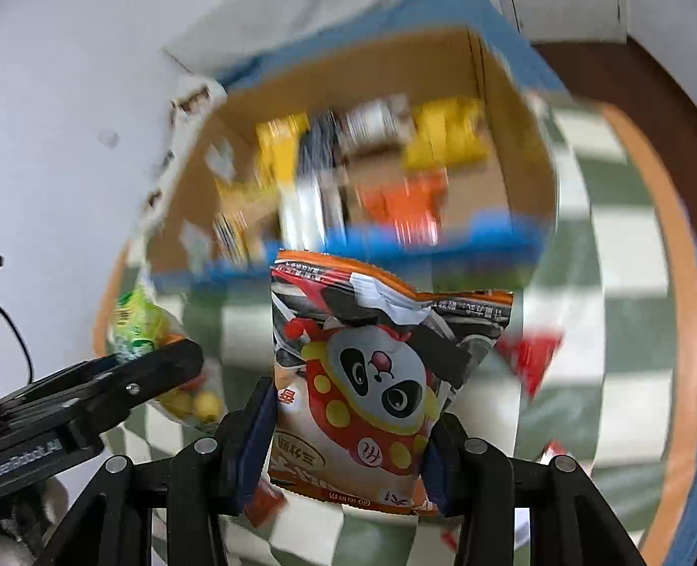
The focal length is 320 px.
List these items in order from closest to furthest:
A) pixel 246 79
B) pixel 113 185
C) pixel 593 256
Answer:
pixel 593 256
pixel 113 185
pixel 246 79

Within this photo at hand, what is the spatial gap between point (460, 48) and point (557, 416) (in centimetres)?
37.1

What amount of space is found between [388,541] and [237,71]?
1.895m

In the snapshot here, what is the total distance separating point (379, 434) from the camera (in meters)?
0.096

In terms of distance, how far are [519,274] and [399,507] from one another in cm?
18.1

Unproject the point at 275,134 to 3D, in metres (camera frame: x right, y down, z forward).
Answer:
(-0.093, -0.194, 0.368)

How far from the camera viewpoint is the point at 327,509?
281mm

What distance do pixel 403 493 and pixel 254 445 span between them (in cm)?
5.7

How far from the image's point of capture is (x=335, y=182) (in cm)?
30.7

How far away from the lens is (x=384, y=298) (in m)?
0.097

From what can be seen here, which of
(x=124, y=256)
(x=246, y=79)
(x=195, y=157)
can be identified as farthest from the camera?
(x=246, y=79)

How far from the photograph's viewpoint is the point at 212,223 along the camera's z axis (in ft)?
1.202

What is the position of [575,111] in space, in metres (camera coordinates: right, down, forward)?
(0.277, -0.216, 0.267)

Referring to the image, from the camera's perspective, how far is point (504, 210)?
26.6cm

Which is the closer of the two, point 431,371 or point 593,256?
point 431,371

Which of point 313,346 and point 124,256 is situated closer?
point 313,346

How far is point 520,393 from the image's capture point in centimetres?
22.8

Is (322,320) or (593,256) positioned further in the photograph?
(593,256)

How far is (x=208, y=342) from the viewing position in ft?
1.217

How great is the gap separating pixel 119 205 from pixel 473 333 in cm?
136.5

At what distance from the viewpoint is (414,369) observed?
9.4cm

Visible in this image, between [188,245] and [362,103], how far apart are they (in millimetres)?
270

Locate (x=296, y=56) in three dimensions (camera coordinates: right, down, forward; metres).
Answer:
(-0.228, -1.050, 1.163)
